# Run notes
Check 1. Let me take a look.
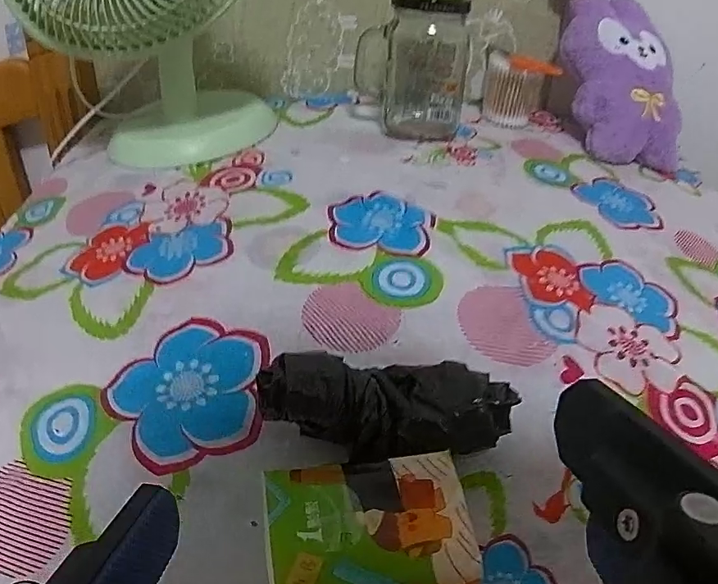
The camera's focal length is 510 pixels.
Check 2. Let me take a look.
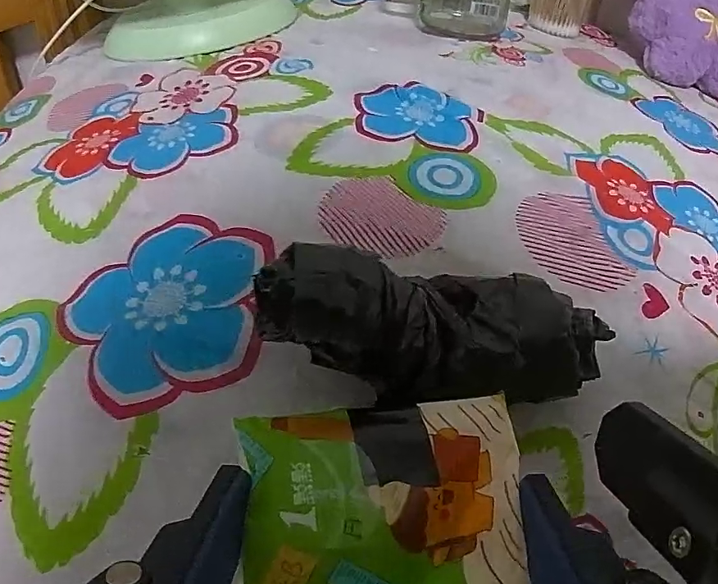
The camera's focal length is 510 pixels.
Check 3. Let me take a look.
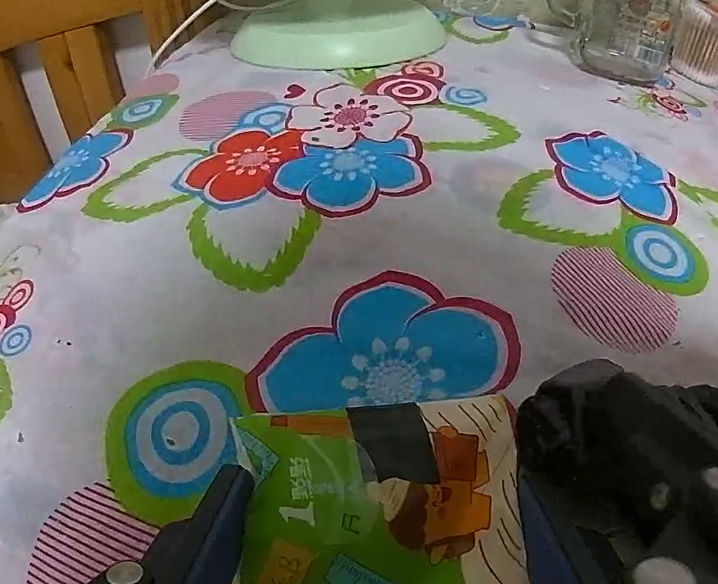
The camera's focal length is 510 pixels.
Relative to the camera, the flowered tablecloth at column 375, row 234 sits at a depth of 20.1 cm.
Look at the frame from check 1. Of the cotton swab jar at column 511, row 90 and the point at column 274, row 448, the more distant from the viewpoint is the cotton swab jar at column 511, row 90.
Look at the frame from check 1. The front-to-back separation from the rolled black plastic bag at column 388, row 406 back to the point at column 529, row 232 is 15.2 cm.
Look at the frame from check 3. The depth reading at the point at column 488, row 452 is 11.0 cm.
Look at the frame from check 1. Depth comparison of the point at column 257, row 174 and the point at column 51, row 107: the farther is the point at column 51, row 107.
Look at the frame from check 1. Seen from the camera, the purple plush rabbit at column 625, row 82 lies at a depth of 43.6 cm.
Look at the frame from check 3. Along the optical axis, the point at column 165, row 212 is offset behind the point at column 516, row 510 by 11.3 cm.
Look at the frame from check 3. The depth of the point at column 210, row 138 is 26.2 cm.
